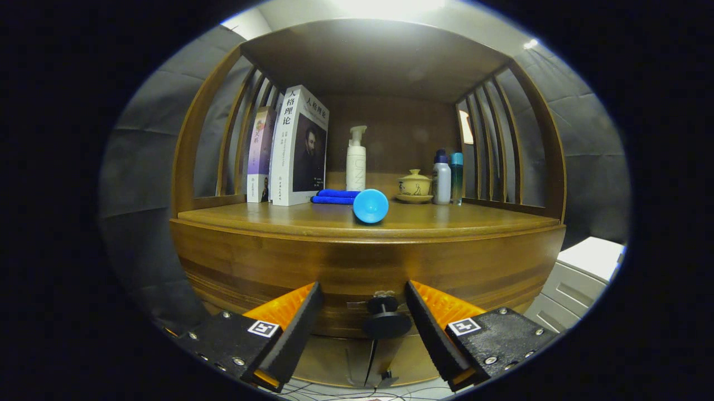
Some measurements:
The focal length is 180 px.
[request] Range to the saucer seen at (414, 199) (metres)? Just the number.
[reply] 0.369
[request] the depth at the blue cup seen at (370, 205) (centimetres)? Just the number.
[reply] 15.4
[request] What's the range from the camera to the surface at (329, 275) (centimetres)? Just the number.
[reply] 14.3
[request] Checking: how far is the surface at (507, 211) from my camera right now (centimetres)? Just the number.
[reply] 25.3
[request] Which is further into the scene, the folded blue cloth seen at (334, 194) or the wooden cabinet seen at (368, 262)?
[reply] folded blue cloth
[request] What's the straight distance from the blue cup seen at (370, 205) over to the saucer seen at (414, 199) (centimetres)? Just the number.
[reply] 23.8
